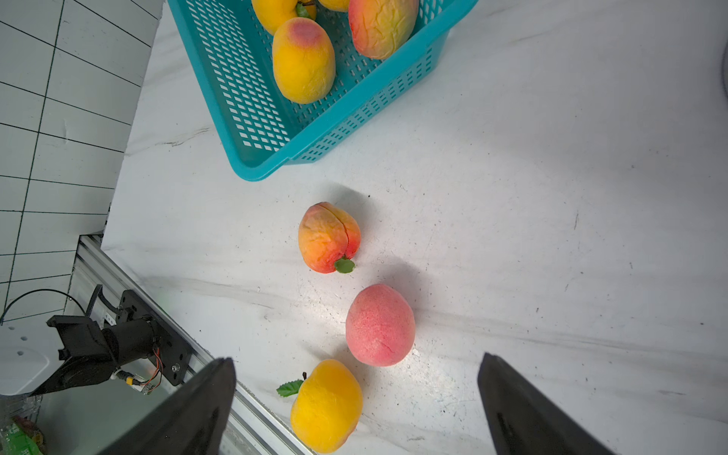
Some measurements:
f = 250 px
Q: What's the left-right separation from the fingertips to the bright yellow peach seen at 304,65?
A: right by 57 mm
B: left by 57 mm
A: B
Q: gripper to the teal basket seen at 274,131 move?? left right up down fwd back
A: left by 105 mm, down by 45 mm, forward by 276 mm
B: left by 105 mm, up by 45 mm, forward by 276 mm
C: right by 105 mm, down by 45 mm, forward by 276 mm
D: right by 105 mm, up by 45 mm, forward by 276 mm
A: B
Q: After going 500 mm forward, am I still short of the bright yellow peach seen at 304,65?
A: Yes
B: No
A: B
